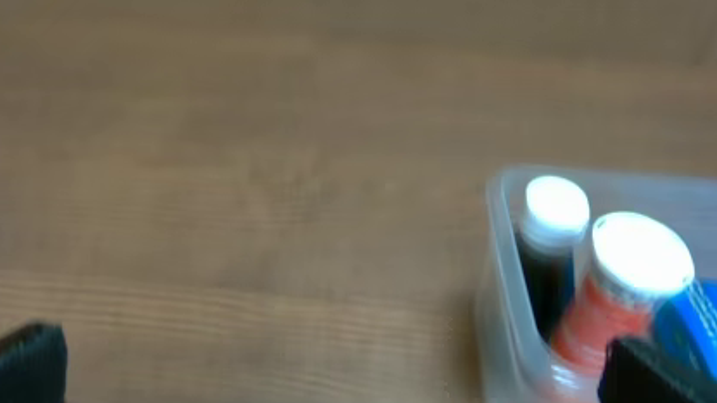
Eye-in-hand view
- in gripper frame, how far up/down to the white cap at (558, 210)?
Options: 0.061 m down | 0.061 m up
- 0.061 m down
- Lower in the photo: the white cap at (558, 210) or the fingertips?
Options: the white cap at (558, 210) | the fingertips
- the fingertips
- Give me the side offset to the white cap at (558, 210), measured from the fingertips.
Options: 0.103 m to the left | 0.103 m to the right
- 0.103 m to the right
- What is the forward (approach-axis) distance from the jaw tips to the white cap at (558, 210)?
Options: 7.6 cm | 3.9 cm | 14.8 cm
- 14.8 cm
